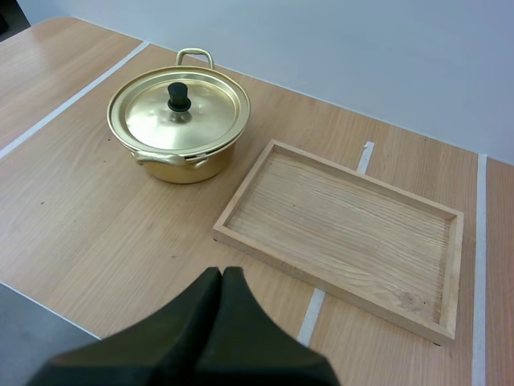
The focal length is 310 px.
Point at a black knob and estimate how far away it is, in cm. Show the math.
Location: (178, 96)
Edges: (179, 82), (179, 112)
Span in pixels = 112 − 82 = 30 px
Real span ≈ 3.4 cm
Distance = focal length × real span ÷ span in pixels = 310 × 3.4 ÷ 30 = 35.1 cm
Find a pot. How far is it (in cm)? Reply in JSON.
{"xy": [180, 164], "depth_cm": 33.0}
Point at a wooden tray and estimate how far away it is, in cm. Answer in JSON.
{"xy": [336, 221], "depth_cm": 37.4}
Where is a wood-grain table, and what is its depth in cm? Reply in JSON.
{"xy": [88, 218], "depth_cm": 36.3}
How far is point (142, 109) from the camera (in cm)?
37.6
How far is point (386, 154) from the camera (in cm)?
45.8
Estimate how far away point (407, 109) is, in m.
0.471
